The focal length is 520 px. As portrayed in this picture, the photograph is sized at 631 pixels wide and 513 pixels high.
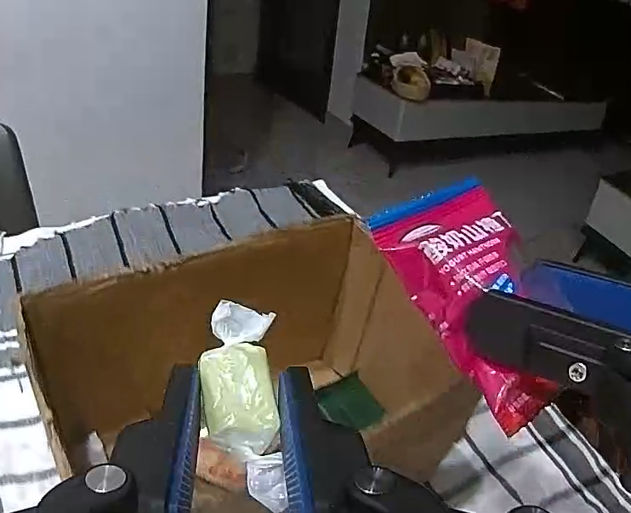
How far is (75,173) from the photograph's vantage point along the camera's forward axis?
4.324 ft

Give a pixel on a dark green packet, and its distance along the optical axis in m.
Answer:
(351, 401), 0.392 m

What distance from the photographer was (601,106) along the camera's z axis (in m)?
3.14

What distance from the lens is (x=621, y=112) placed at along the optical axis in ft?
10.88

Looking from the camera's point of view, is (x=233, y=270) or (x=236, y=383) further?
(x=233, y=270)

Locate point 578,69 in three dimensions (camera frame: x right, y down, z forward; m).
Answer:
(1.802, -1.218, 3.032)

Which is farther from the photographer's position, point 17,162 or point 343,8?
point 343,8

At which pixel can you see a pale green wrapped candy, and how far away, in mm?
(238, 395), 117 mm

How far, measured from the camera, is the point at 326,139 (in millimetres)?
2749

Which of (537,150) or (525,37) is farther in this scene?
(537,150)

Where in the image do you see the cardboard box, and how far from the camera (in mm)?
[132, 338], 304 mm

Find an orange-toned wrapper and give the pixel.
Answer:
(218, 463)

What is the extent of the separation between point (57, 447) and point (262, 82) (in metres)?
3.52

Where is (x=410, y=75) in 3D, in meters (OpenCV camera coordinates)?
(0.454, -0.825, 2.288)

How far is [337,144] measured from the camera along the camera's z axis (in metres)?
2.72

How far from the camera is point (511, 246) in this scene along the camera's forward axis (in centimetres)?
16.1

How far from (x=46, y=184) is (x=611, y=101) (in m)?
3.59

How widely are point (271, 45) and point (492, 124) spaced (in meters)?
1.57

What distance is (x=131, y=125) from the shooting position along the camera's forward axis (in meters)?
1.33

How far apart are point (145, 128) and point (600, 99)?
320.9cm

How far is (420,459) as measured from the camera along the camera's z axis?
30.2cm
